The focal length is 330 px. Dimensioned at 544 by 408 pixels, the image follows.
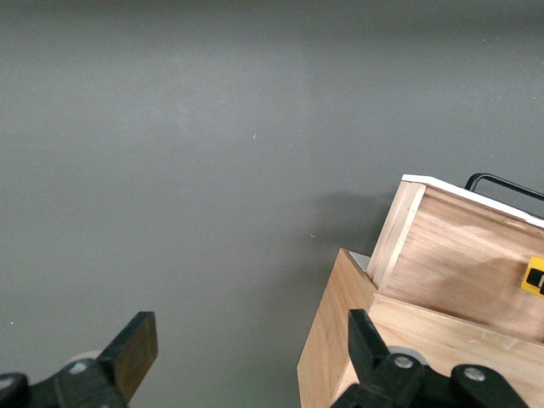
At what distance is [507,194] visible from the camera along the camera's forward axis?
58.8 cm

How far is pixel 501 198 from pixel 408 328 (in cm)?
34.9

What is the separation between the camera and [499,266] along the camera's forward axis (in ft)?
1.560

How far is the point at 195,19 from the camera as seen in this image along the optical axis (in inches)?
21.19

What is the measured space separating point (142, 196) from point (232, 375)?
0.391 metres

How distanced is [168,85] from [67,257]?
36.8cm

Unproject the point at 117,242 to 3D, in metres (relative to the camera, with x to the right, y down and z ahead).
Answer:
(-0.290, 0.065, 0.605)

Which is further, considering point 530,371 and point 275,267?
point 275,267

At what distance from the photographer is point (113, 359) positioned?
0.114m

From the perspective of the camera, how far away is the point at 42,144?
0.573 metres

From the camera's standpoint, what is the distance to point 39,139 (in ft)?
1.876

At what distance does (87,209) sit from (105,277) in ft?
0.433

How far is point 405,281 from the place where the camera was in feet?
1.578

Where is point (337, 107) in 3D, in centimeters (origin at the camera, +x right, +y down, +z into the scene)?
(10.8, -17.1, 56.3)

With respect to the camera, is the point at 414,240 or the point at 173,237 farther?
the point at 173,237

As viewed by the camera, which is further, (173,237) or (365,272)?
(173,237)

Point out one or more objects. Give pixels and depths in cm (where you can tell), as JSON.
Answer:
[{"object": "drawer", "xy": [459, 255], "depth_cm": 47.3}, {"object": "block", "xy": [534, 276]}]

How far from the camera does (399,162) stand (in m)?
0.579
